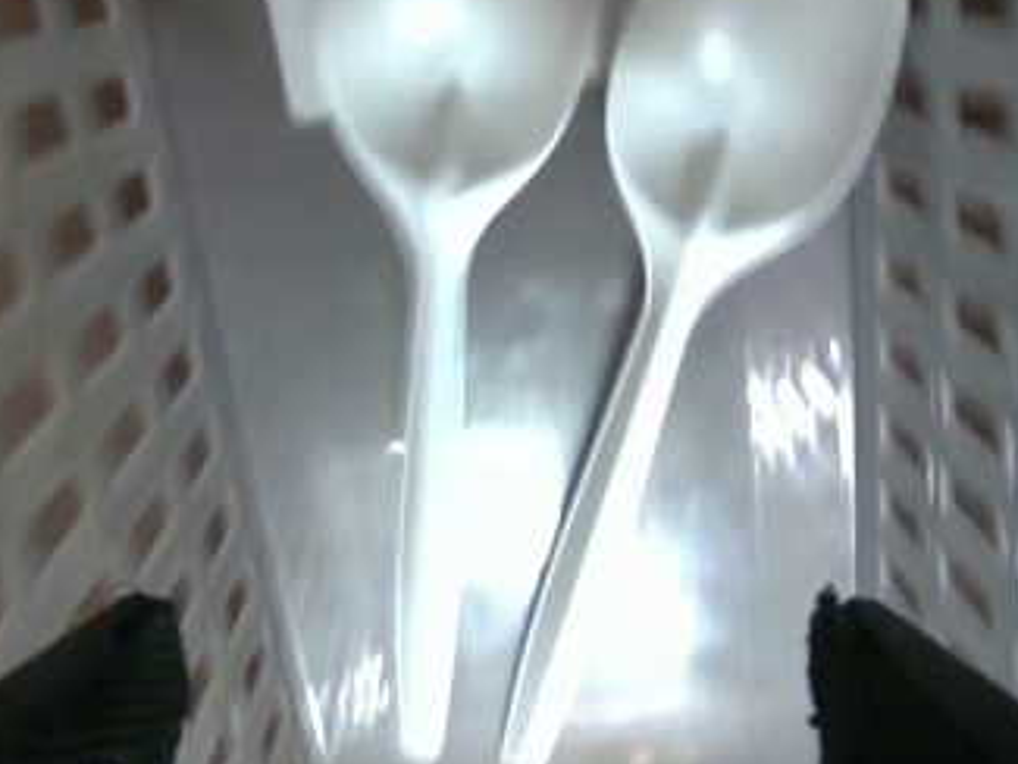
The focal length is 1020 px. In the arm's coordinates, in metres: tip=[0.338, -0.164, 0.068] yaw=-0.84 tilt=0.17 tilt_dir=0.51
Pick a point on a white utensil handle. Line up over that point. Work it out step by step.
White utensil handle: at (599, 515)
Where the gripper would land: (462, 365)
Gap right in the picture ≈ 0.024 m
Gap up in the picture ≈ -0.028 m
Picture right, in the arm's axes = (cos(yaw), sin(yaw)) = (cos(-0.84), sin(-0.84)) = (0.667, -0.745)
Picture up, in the arm's axes = (-sin(yaw), cos(yaw)) = (0.745, 0.667)
Move = gap right * picture right + gap up * picture up = 0.024 * (0.667, -0.745) + (-0.028) * (0.745, 0.667) = (-0.005, -0.037) m
Goal = tip + move = (0.338, -0.164) + (-0.005, -0.037) = (0.333, -0.201) m
Distance to move = sqrt((-0.005)^2 + (-0.037)^2) = 0.037 m
Lined up already (within 0.02 m)? 0.037 >= 0.02, so no
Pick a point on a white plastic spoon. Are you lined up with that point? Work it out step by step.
White plastic spoon: at (753, 67)
Where the gripper would land: (462, 365)
Gap right in the picture ≈ 0.038 m
Gap up in the picture ≈ 0.050 m
Picture right, in the arm's axes = (cos(yaw), sin(yaw)) = (cos(-0.84), sin(-0.84)) = (0.667, -0.745)
Picture up, in the arm's axes = (-sin(yaw), cos(yaw)) = (0.745, 0.667)
Move = gap right * picture right + gap up * picture up = 0.038 * (0.667, -0.745) + 0.050 * (0.745, 0.667) = (0.063, 0.005) m
Goal = tip + move = (0.338, -0.164) + (0.063, 0.005) = (0.401, -0.159) m
Distance to move = sqrt(0.063^2 + 0.005^2) = 0.063 m
Lined up (within 0.02 m)? 0.063 >= 0.02, so no
